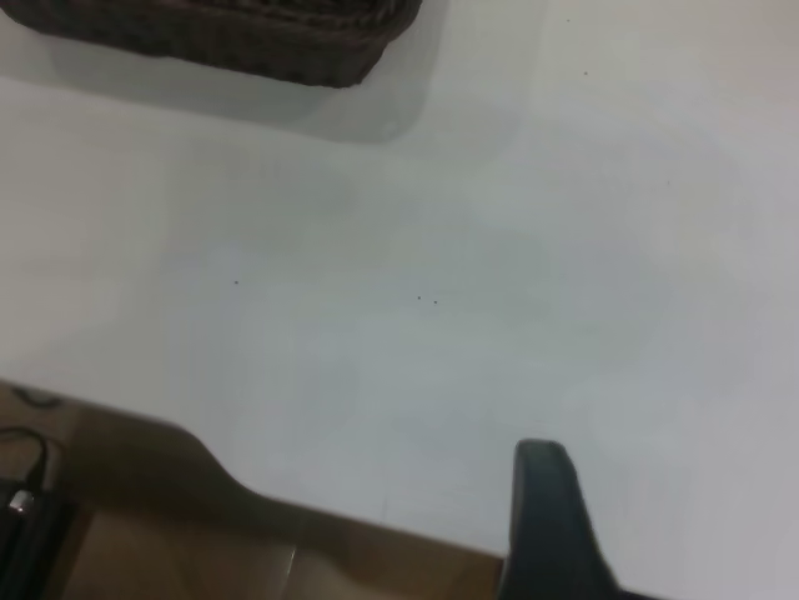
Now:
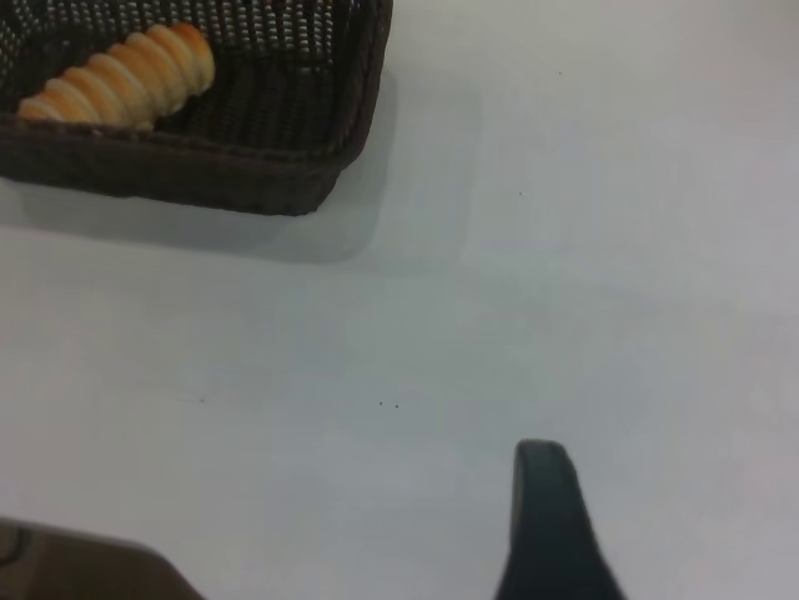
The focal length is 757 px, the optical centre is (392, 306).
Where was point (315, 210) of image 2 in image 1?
[359, 83]
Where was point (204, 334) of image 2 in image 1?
[237, 213]
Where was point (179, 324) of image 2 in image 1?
[212, 200]
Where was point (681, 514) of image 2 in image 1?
[721, 432]
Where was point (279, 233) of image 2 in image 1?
[319, 106]
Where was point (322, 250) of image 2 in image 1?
[365, 128]
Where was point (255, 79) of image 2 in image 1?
out of view
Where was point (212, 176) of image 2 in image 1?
[250, 40]
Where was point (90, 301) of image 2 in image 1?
[121, 170]
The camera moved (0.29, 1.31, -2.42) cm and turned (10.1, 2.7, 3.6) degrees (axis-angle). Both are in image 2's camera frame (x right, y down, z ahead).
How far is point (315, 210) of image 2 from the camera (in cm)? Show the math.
Same point in image 1: (359, 83)
Lens distortion: small
With the camera's turn undone = (359, 83) rotated by (-10.1, -2.7, -3.6) degrees = (315, 225)
Parallax in y = 225 − 210 = 15 px
Pixels from centre = 225 − 306 = -81 px
Depth = (focal length × move down − pixels from centre × move ahead) ÷ parallax = (757 × 1.31 − (-81) × (-2.42)) ÷ 15 = (991.67 − 196.02) ÷ 15 = 795.65 ÷ 15 = 53.0 cm
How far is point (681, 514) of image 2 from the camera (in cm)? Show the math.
Same point in image 1: (721, 432)
Lens distortion: small
With the camera's turn undone = (721, 432) rotated by (-10.1, -2.7, -3.6) degrees = (704, 550)
Parallax in y = 550 − 514 = 36 px
Pixels from centre = 550 − 306 = 244 px
Depth = (focal length × move down − pixels from centre × move ahead) ÷ parallax = (757 × 1.31 − 244 × (-2.42)) ÷ 36 = (991.67 − (-590.48)) ÷ 36 = 1582.15 ÷ 36 = 43.9 cm
